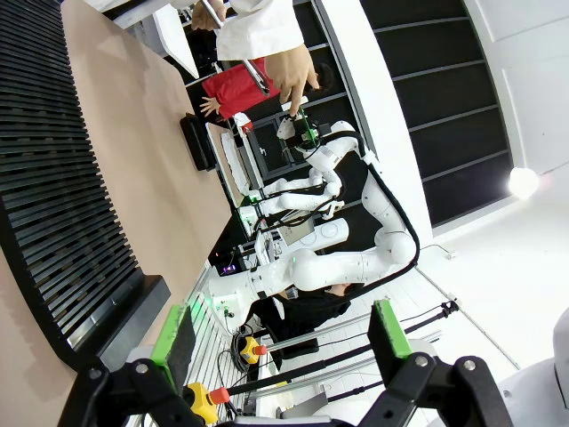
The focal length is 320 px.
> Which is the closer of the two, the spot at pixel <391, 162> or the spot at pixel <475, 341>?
It's the spot at pixel <475, 341>.
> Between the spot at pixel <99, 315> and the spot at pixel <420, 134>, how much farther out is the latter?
I'd say 461 cm.
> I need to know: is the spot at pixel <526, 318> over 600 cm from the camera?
no
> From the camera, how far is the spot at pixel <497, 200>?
Around 524 cm.
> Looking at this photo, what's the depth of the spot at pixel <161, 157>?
It's roughly 65 cm from the lens.
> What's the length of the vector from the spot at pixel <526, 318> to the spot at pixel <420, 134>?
I get 333 cm.
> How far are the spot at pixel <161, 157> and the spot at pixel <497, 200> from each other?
About 633 cm, straight-line.
